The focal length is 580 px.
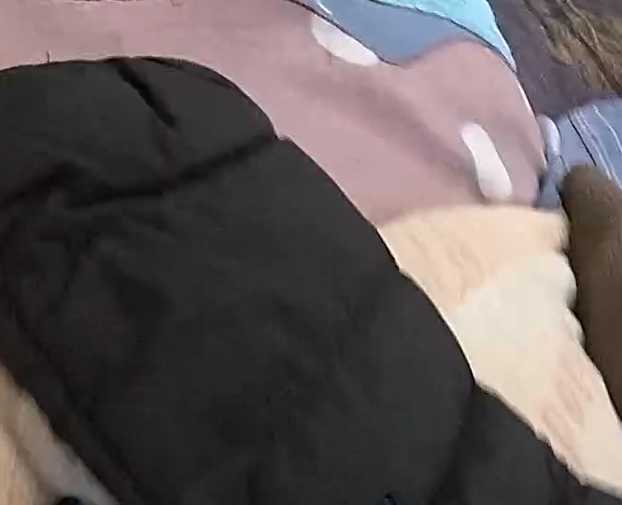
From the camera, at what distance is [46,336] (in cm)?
9.0

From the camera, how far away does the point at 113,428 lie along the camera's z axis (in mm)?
91

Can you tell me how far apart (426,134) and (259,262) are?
24.9 centimetres

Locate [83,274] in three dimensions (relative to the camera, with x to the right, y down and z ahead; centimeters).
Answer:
(-4.0, 0.3, 9.5)

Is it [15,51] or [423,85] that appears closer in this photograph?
[15,51]

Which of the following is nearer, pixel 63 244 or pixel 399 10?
pixel 63 244

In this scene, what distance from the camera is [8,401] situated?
0.282ft

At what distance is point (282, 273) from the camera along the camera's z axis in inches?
4.61

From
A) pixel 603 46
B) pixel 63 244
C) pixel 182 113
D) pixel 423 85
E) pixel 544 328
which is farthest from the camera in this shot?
pixel 603 46

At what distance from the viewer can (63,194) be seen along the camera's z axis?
9.7cm

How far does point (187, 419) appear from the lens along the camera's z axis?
9.7cm

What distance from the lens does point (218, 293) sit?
10.6 centimetres

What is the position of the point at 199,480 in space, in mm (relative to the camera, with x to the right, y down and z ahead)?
(-20, 40, 96)

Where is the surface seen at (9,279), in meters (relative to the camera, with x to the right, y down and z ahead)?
(-0.052, 0.003, 0.091)

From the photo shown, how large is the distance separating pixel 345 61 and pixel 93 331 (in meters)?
0.232

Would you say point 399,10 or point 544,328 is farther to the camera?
point 399,10

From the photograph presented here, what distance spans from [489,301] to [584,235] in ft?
0.832

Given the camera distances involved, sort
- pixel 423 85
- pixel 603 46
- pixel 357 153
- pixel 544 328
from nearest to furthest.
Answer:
pixel 357 153 < pixel 544 328 < pixel 423 85 < pixel 603 46

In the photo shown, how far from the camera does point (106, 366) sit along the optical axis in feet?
0.305

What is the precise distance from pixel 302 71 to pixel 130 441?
187 millimetres

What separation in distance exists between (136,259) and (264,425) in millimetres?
39

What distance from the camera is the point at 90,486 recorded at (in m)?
0.093

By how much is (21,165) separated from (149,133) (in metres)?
0.028
